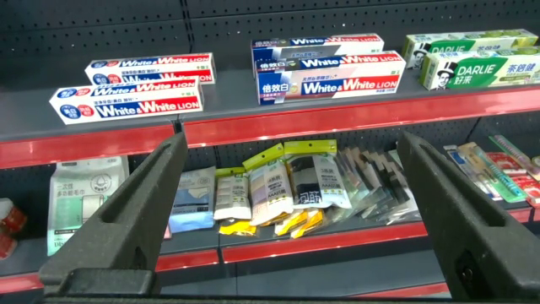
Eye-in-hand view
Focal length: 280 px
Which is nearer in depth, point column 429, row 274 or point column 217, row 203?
Looking at point column 429, row 274 and point column 217, row 203, the camera sits closer to point column 217, row 203.

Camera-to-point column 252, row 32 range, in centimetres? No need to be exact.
The image puts point column 252, row 32 at a depth of 64cm.

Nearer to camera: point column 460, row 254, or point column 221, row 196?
In the comparison between point column 460, row 254 and point column 221, row 196, the closer to the camera is point column 460, row 254.

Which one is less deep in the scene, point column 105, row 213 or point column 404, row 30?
The nearer to the camera, of point column 105, row 213 and point column 404, row 30, is point column 105, row 213.

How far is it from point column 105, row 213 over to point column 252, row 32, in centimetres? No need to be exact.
As the crow flies, point column 105, row 213 to point column 252, row 32 is 63cm.

